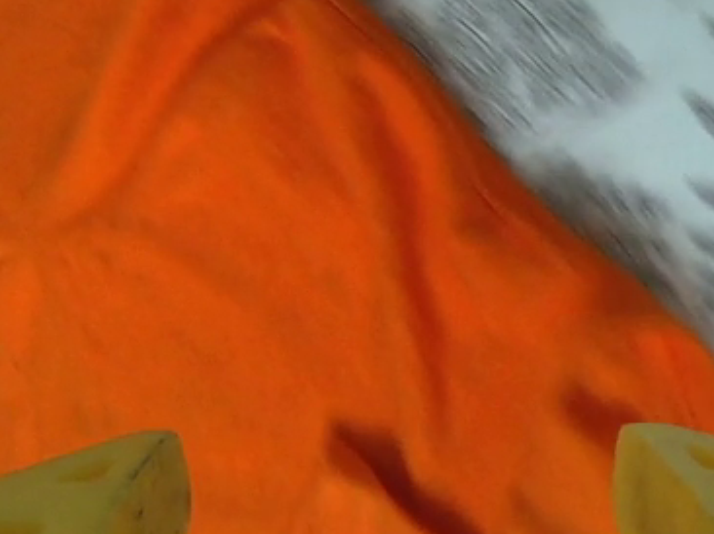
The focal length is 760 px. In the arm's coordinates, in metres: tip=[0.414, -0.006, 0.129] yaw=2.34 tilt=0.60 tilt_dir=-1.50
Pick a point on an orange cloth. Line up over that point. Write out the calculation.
Orange cloth: pixel (233, 232)
Going straight down, the gripper lands at: (593, 289)
Gap right in the picture ~ -0.110 m
Gap up in the picture ~ 0.008 m
Picture right, in the arm's axes = (cos(yaw), sin(yaw)) = (cos(2.34), sin(2.34)) = (-0.696, 0.718)
Picture up, in the arm's axes = (-sin(yaw), cos(yaw)) = (-0.718, -0.696)
Move = gap right * picture right + gap up * picture up = -0.110 * (-0.696, 0.718) + 0.008 * (-0.718, -0.696) = (0.071, -0.085) m
New position = tip + move = (0.414, -0.006) + (0.071, -0.085) = (0.485, -0.091) m
Distance to move = sqrt(0.071**2 + (-0.085)**2) = 0.111 m
Already lined up (within 0.02 m)? 0.111 >= 0.02, so no
